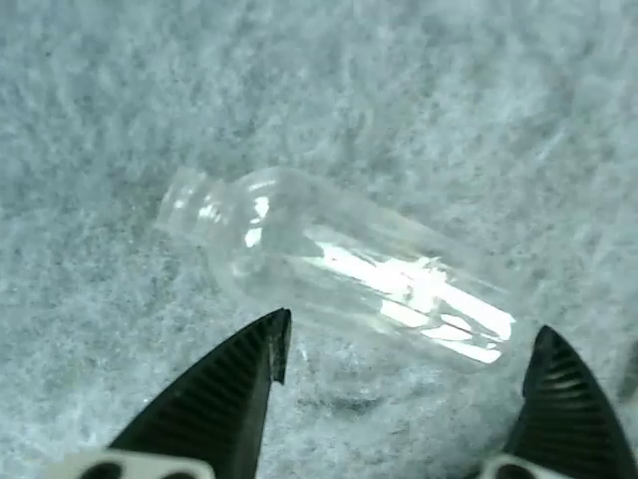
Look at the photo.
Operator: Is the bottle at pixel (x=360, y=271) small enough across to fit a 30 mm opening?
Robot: no
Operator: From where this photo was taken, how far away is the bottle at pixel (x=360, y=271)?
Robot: 165 mm
